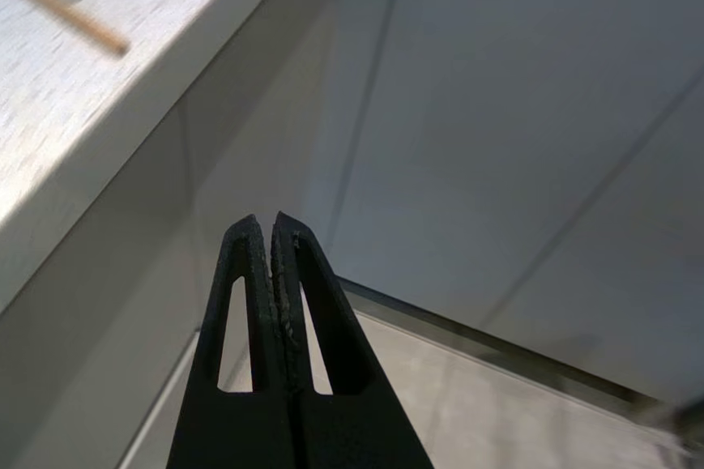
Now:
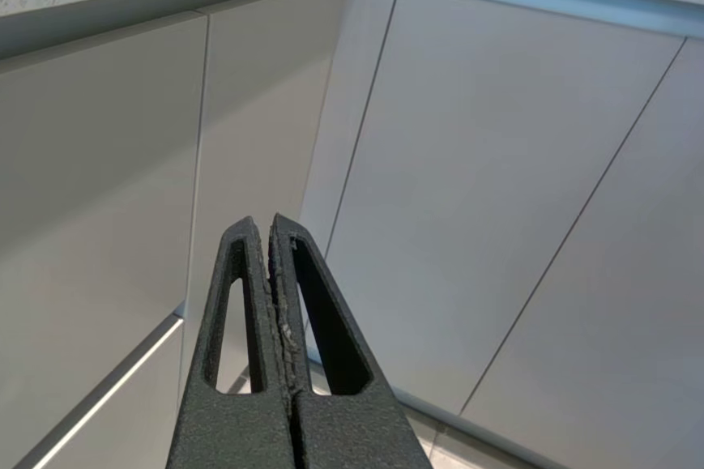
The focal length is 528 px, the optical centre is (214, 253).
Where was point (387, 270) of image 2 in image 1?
[406, 209]
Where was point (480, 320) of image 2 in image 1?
[504, 253]
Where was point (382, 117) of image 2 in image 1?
[396, 62]
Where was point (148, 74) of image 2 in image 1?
[125, 213]
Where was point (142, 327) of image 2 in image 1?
[164, 373]
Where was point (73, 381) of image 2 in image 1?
[107, 458]
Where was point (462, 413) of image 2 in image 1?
[483, 326]
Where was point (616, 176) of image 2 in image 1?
[668, 124]
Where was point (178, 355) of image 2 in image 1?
hidden
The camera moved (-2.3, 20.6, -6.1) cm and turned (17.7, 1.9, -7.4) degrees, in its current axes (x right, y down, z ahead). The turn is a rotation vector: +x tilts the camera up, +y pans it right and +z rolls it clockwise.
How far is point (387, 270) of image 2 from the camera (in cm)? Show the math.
In image 1: (406, 209)
Lens distortion: small
Without the rotation = (406, 209) rotated by (-17.7, -1.9, 7.4) degrees = (385, 398)
Disparity in y = 398 - 270 = 128 px
Pixels from centre = 398 - 253 = 145 px
Depth = (focal length × move down - pixels from centre × move ahead) / disparity = (528 × 20.6 - 145 × (-6.1)) / 128 = (10876.8 - (-884.5)) / 128 = 11761.3 / 128 = 91.9 cm
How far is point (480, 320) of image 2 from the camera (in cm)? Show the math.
In image 1: (504, 253)
Lens distortion: small
Without the rotation = (504, 253) rotated by (-17.7, -1.9, 7.4) degrees = (485, 459)
Disparity in y = 459 - 320 = 139 px
Pixels from centre = 459 - 253 = 206 px
Depth = (focal length × move down - pixels from centre × move ahead) / disparity = (528 × 20.6 - 206 × (-6.1)) / 139 = (10876.8 - (-1256.6)) / 139 = 12133.4 / 139 = 87.3 cm
